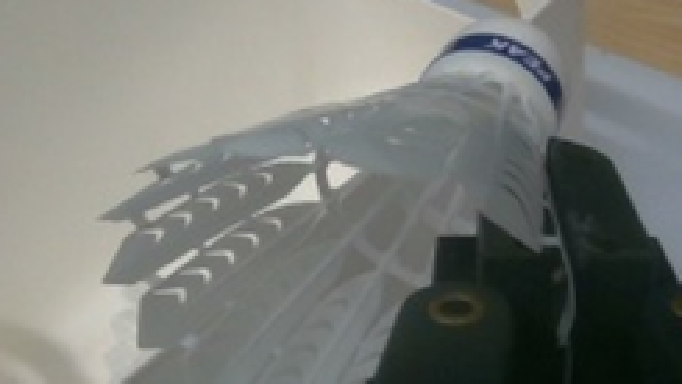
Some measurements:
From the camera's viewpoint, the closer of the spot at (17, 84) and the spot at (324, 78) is the spot at (17, 84).
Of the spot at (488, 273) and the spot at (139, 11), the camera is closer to the spot at (488, 273).
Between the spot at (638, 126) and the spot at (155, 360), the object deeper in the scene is the spot at (638, 126).
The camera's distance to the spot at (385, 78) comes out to 35 cm.
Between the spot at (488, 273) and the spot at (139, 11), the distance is 26 cm.
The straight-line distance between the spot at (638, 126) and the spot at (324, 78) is 16 cm.
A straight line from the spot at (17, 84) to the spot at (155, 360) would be 19 cm long.
